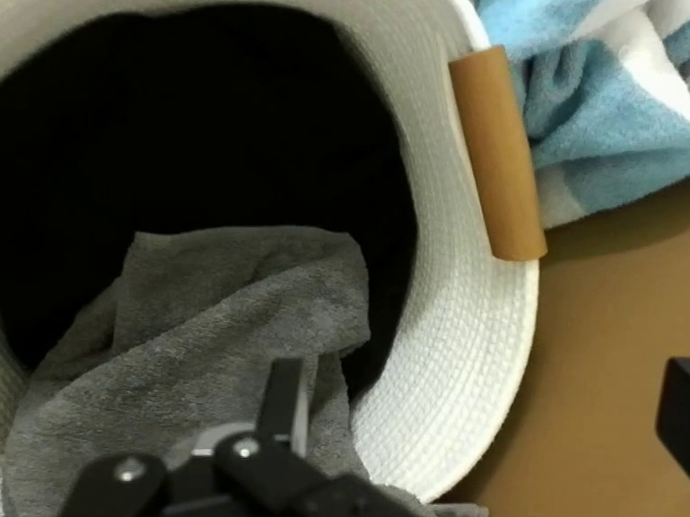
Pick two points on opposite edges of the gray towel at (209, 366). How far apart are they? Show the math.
Real size ~ 24.5 cm
Edges: (13, 422), (366, 323)
Apparent size = sqrt((366 - 13)**2 + (422 - 323)**2) = 367 px
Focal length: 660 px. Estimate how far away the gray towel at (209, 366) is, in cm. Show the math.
Depth = focal length * real size / apparent size = 660 * 24.5 / 367 = 44.1 cm
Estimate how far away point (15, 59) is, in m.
0.415
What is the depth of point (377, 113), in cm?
48.8
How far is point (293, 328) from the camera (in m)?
0.466
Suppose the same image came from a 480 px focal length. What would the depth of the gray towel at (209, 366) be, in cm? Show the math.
Depth = focal length * real size / apparent size = 480 * 24.5 / 367 = 32.0 cm
